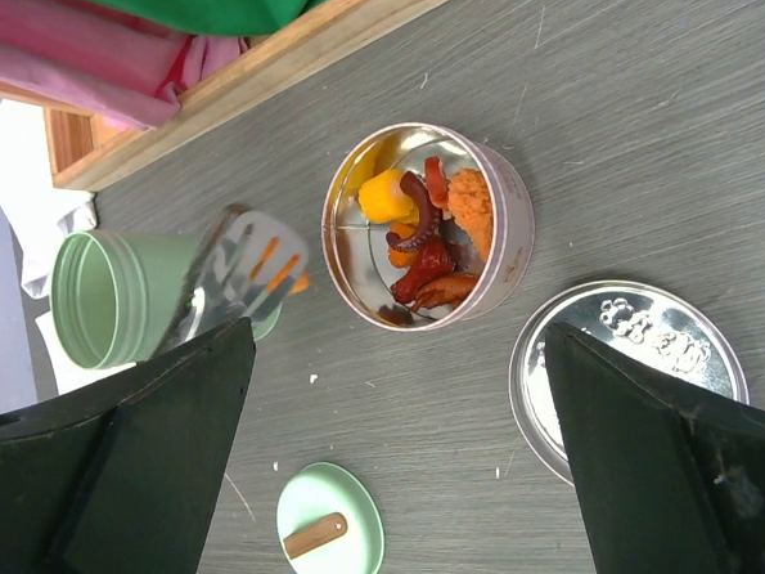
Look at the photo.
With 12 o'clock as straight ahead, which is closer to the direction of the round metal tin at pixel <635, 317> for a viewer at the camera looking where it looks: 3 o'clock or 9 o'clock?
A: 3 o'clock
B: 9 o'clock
A
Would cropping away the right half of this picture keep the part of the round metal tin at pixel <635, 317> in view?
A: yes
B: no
B
